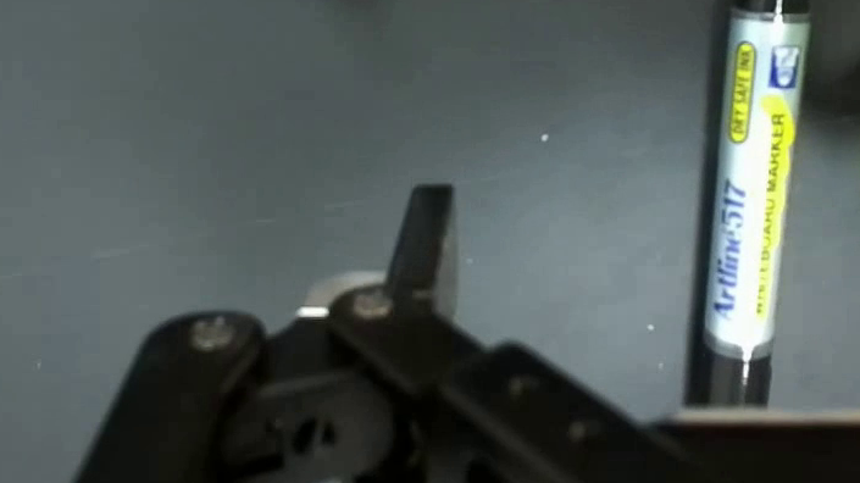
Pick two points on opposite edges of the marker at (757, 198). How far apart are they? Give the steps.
True size ≈ 1.7 cm
Endpoints: (714, 194), (787, 201)
Size in pixels = √((787 − 714)² + (201 − 194)²) = 73 px
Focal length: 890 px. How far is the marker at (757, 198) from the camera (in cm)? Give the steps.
Distance from the camera = focal length × true size ÷ size in pixels = 890 × 1.7 ÷ 73 = 20.7 cm
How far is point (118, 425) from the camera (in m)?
0.092
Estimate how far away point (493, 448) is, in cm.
8.6
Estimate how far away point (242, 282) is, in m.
0.230
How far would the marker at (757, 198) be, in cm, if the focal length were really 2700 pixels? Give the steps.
Distance from the camera = focal length × true size ÷ size in pixels = 2700 × 1.7 ÷ 73 = 62.9 cm
